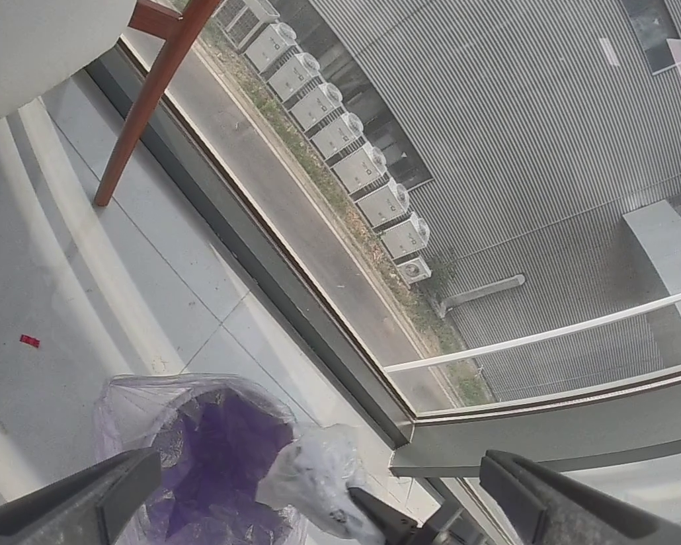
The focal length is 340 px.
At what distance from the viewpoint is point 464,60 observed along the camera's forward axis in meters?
0.453

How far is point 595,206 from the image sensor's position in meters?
0.500

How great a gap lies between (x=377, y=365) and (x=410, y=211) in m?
0.446

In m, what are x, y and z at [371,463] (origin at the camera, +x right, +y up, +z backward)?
(0.094, -0.522, -0.863)

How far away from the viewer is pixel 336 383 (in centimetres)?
84.9

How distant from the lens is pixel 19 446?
12.37 inches

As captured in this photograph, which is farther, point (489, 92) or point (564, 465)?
point (564, 465)

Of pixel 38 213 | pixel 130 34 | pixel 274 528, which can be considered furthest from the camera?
pixel 130 34

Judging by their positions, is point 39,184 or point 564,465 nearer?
point 39,184

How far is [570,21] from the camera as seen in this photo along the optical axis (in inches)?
14.48

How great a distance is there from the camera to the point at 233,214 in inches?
27.36

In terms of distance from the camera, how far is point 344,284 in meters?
0.774

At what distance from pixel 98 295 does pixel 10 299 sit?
0.464ft

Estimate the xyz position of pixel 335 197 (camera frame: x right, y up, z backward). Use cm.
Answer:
(-0.9, 14.5, -65.7)

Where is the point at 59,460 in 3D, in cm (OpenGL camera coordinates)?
(-39.4, -26.5, -35.0)

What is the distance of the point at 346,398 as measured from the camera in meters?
0.860

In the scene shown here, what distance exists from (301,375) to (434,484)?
0.676 meters

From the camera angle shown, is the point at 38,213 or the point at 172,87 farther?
the point at 172,87

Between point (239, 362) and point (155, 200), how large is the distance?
1.201ft

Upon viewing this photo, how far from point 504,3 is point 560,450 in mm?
856

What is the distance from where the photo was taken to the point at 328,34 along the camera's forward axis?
19.22 inches

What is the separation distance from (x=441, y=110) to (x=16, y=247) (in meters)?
0.695

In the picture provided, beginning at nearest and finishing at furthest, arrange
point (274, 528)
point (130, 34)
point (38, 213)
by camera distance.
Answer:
1. point (274, 528)
2. point (38, 213)
3. point (130, 34)
